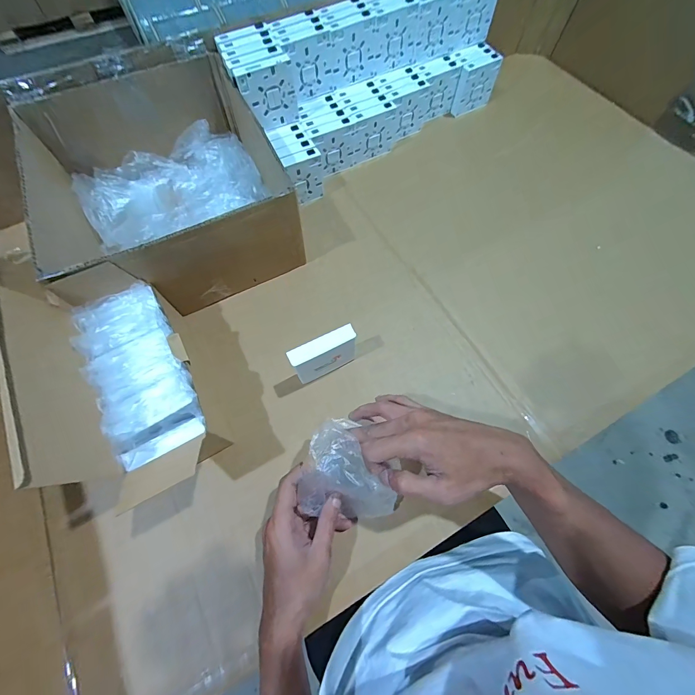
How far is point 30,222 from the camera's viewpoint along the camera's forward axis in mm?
384

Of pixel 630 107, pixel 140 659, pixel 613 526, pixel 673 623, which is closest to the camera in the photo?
pixel 673 623

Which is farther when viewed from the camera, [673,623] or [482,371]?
[482,371]

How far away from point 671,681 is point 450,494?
0.548 ft

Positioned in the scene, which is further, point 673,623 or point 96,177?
point 96,177

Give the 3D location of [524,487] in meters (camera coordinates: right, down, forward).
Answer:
(0.155, 0.122, 0.287)

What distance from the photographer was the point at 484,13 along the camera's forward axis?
1.988 ft

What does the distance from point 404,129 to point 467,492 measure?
0.681 metres

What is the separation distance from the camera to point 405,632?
0.369 meters

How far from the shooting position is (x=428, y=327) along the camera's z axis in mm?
504

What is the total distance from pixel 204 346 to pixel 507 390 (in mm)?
449

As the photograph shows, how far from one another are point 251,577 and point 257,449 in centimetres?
14.0

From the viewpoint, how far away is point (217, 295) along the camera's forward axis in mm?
506

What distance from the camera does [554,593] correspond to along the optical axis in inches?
15.60

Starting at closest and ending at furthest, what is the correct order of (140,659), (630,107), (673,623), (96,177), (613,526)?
1. (673,623)
2. (613,526)
3. (140,659)
4. (96,177)
5. (630,107)

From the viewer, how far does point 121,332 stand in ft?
1.245

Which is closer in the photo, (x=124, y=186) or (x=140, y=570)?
(x=140, y=570)

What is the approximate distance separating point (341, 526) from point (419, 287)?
363 mm

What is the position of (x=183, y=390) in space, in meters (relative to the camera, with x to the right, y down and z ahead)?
(-0.177, 0.046, 0.354)

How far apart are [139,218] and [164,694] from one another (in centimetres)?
63.8

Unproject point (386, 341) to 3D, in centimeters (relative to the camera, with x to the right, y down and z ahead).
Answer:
(5.9, -0.9, 49.4)

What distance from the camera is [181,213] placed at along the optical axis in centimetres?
56.0

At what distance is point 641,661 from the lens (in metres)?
0.228
